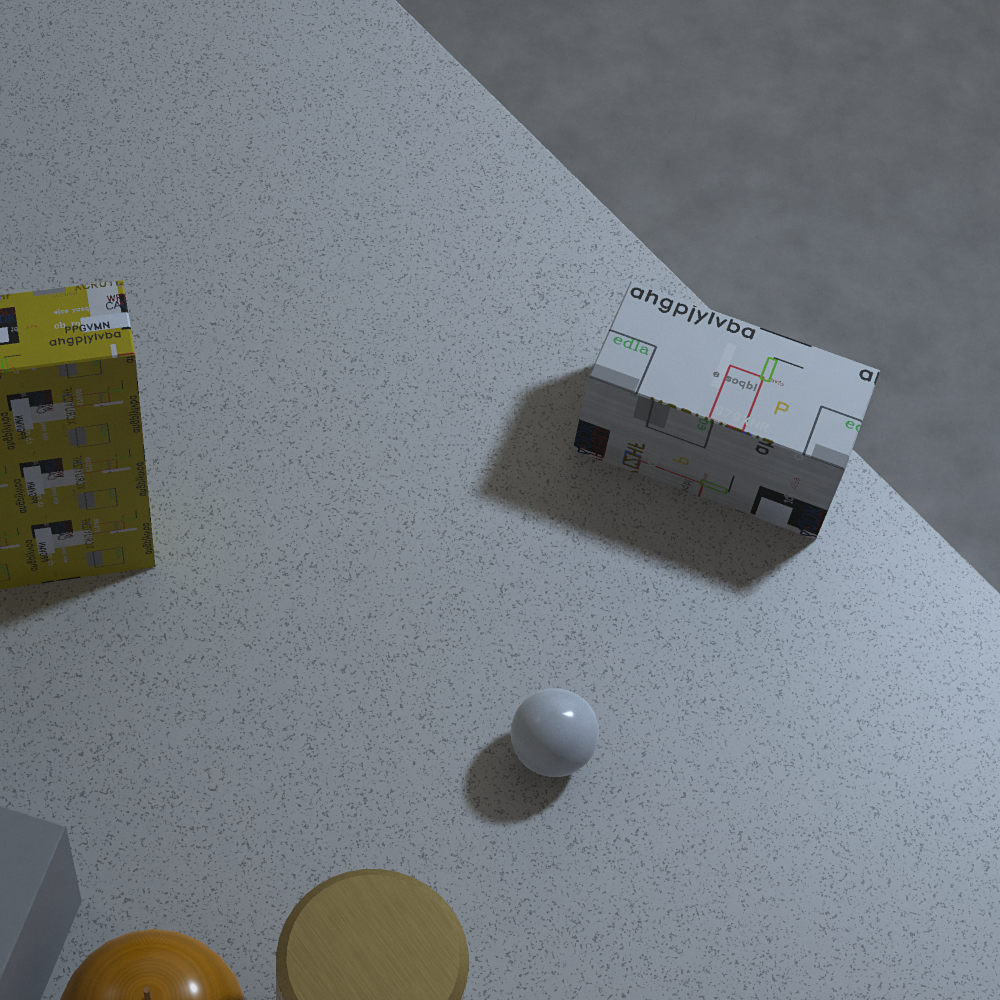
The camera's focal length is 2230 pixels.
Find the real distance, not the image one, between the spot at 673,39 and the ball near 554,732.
64.3 inches
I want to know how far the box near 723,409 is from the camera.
41.2 inches
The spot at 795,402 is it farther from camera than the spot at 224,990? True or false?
true
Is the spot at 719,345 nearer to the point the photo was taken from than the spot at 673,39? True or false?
true
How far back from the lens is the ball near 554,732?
38.8 inches
